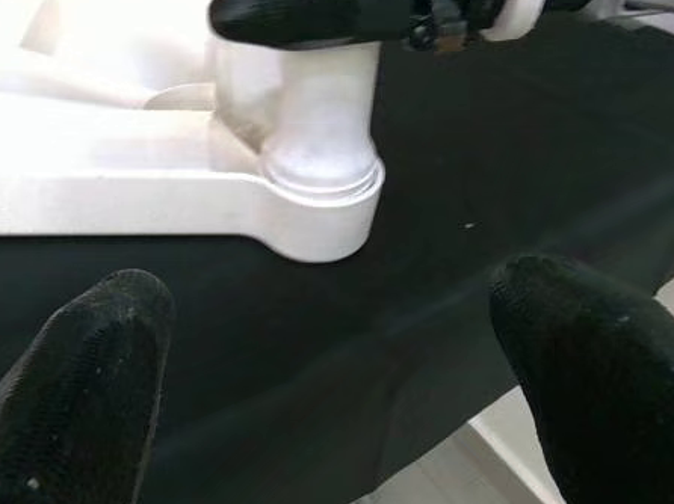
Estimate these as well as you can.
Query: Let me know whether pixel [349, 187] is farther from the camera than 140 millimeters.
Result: yep
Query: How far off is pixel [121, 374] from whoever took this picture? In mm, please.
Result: Approximately 77 millimeters.
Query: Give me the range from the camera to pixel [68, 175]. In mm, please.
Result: Maybe 264 millimeters.
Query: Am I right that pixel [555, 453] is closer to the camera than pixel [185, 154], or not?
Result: yep
